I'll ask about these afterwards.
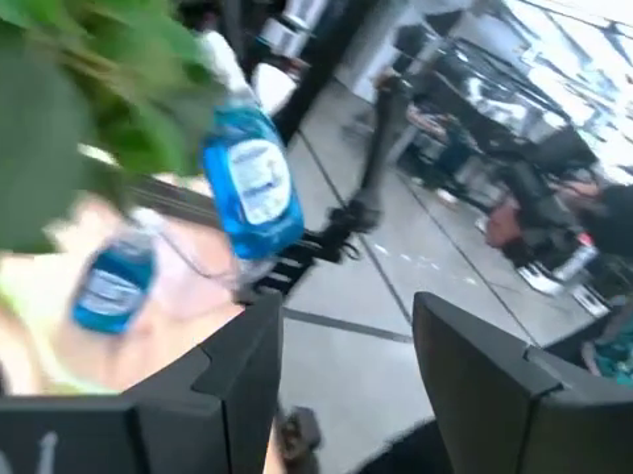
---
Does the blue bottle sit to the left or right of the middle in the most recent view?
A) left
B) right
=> A
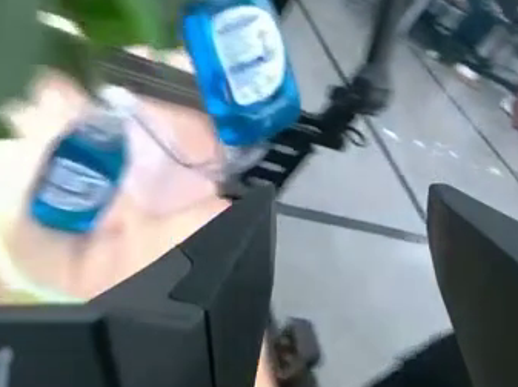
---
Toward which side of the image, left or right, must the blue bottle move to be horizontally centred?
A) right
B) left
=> A
